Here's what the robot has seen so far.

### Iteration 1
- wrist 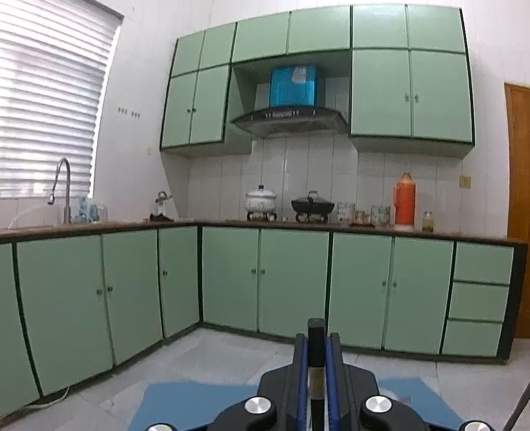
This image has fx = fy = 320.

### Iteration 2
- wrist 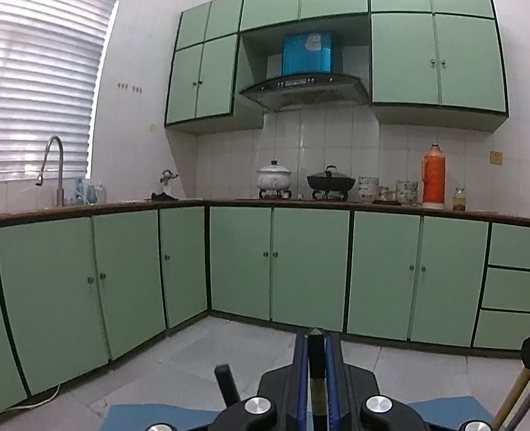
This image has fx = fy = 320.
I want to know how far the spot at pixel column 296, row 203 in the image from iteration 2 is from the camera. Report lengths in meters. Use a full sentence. The spot at pixel column 296, row 203 in the image from iteration 2 appears at a camera distance of 1.77 metres.
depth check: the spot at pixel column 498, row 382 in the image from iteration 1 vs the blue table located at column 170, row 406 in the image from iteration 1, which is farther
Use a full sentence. Given the spot at pixel column 498, row 382 in the image from iteration 1 and the blue table located at column 170, row 406 in the image from iteration 1, the farther one from the lens is the spot at pixel column 498, row 382 in the image from iteration 1.
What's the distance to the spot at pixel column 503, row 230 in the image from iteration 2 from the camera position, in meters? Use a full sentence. The z-distance from the camera to the spot at pixel column 503, row 230 in the image from iteration 2 is 1.26 metres.
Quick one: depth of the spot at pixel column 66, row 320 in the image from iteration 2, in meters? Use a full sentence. The image puts the spot at pixel column 66, row 320 in the image from iteration 2 at a depth of 1.13 metres.
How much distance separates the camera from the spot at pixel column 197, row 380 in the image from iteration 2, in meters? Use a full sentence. The image puts the spot at pixel column 197, row 380 in the image from iteration 2 at a depth of 1.30 metres.
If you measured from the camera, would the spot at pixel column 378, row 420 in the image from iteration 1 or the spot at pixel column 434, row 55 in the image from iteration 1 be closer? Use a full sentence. Out of the spot at pixel column 378, row 420 in the image from iteration 1 and the spot at pixel column 434, row 55 in the image from iteration 1, closest to the camera is the spot at pixel column 378, row 420 in the image from iteration 1.
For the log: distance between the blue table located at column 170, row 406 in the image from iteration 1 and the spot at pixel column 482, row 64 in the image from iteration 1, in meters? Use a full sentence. The estimated distance from the spot at pixel column 482, row 64 in the image from iteration 1 to the blue table located at column 170, row 406 in the image from iteration 1 is 2.81 metres.
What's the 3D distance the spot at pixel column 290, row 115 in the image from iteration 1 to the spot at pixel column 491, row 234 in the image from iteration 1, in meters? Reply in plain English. Straight-line distance, the spot at pixel column 290, row 115 in the image from iteration 1 to the spot at pixel column 491, row 234 in the image from iteration 1: 1.66 metres.
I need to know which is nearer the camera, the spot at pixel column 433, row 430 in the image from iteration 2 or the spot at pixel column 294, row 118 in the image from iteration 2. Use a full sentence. Between the spot at pixel column 433, row 430 in the image from iteration 2 and the spot at pixel column 294, row 118 in the image from iteration 2, the one closer to the camera is the spot at pixel column 433, row 430 in the image from iteration 2.
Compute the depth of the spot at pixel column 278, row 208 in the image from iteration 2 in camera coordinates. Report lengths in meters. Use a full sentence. The range from the camera to the spot at pixel column 278, row 208 in the image from iteration 2 is 1.82 metres.
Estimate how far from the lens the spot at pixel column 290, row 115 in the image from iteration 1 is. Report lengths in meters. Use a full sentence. The distance between the lens and the spot at pixel column 290, row 115 in the image from iteration 1 is 2.05 metres.
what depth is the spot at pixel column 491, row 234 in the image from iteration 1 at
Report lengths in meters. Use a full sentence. In camera coordinates, the spot at pixel column 491, row 234 in the image from iteration 1 has a depth of 1.89 metres.
